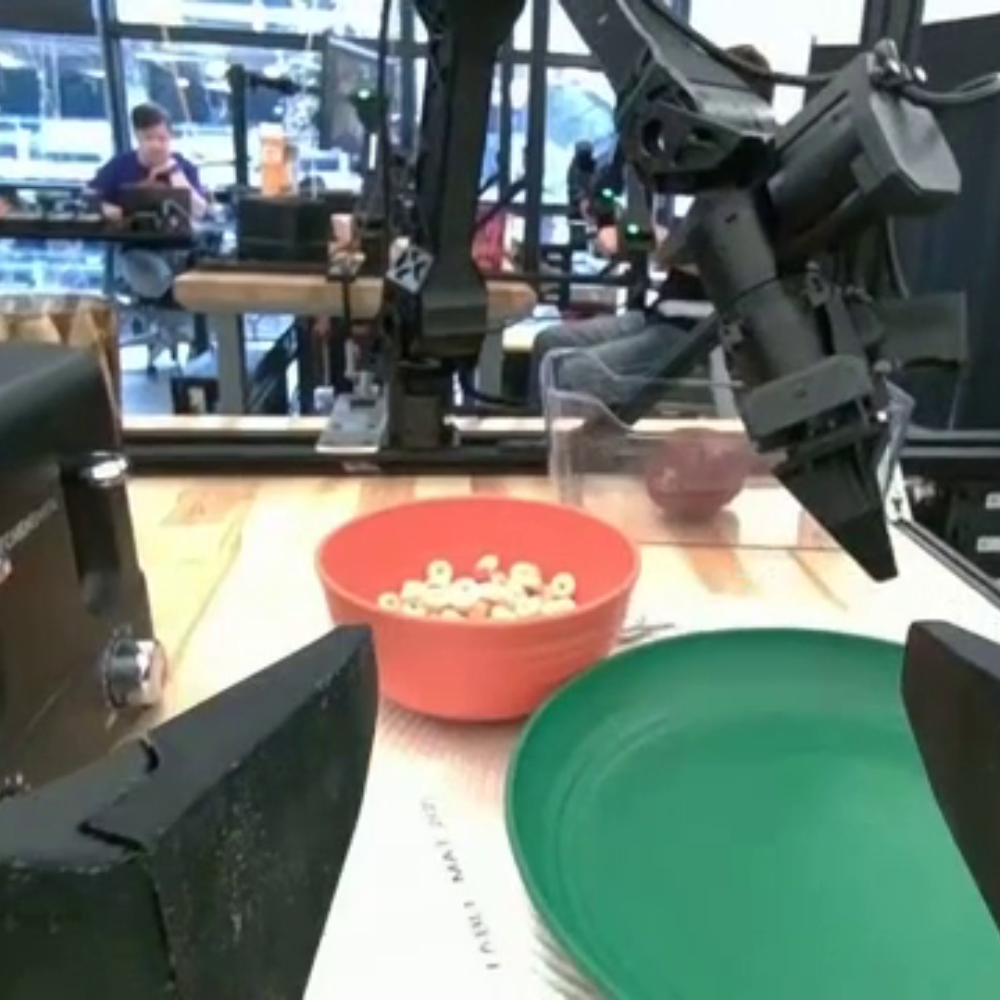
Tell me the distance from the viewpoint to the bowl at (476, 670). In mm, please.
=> about 367 millimeters
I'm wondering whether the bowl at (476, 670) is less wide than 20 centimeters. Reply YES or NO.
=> YES
